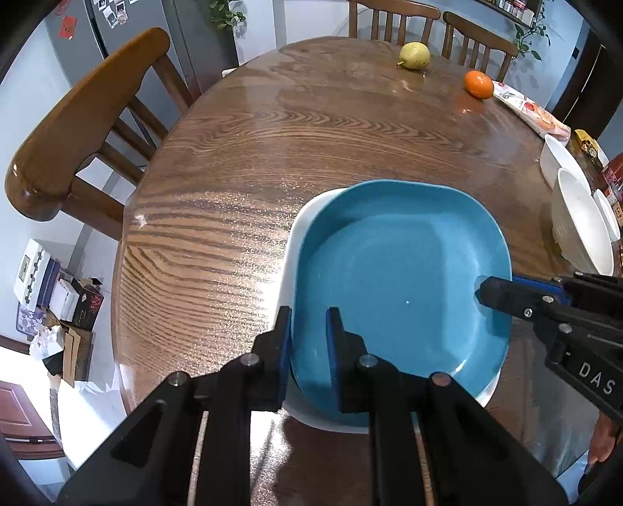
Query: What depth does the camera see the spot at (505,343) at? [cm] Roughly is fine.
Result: Around 10 cm.
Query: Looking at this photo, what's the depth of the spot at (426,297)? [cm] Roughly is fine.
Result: The depth is 13 cm.
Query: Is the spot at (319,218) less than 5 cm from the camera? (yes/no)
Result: No.
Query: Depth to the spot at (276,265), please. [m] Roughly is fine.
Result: The camera is 0.16 m from the spot at (276,265).
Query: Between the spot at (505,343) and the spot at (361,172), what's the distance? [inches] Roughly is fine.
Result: About 7 in apart.
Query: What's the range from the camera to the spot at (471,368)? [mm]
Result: Depth: 110 mm.
